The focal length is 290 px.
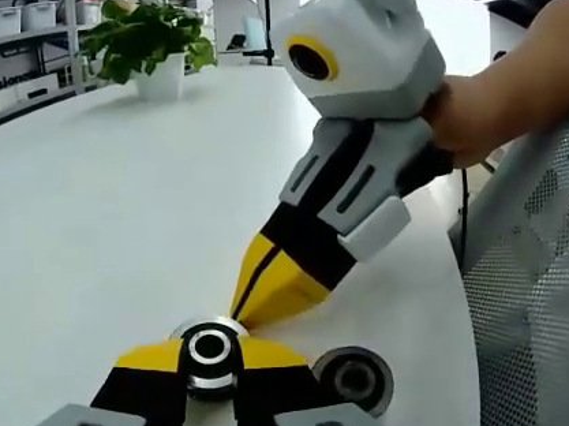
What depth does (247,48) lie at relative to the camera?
1.81m

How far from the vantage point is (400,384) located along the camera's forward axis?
0.419 ft

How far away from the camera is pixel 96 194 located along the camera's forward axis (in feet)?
0.84

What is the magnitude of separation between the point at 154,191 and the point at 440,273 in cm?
27.2

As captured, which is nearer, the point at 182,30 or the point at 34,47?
the point at 182,30

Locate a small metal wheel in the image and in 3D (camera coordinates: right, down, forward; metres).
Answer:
(210, 344), at (-0.032, 0.062, 0.121)

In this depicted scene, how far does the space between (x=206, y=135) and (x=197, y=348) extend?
14.42 inches

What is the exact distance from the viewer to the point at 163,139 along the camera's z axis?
401 mm

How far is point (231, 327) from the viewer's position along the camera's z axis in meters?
0.13

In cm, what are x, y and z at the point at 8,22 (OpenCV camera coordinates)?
(-175.1, -133.9, 92.2)

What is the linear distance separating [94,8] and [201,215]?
9.086 feet

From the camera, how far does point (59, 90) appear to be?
156.0 centimetres

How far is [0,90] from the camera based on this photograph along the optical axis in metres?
1.19

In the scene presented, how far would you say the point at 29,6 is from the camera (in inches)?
39.79

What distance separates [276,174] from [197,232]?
5.18 inches

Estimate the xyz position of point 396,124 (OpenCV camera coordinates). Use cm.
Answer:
(5.5, -4.1, 12.6)

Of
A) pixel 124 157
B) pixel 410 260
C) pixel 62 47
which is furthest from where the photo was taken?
pixel 62 47

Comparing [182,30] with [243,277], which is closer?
[243,277]
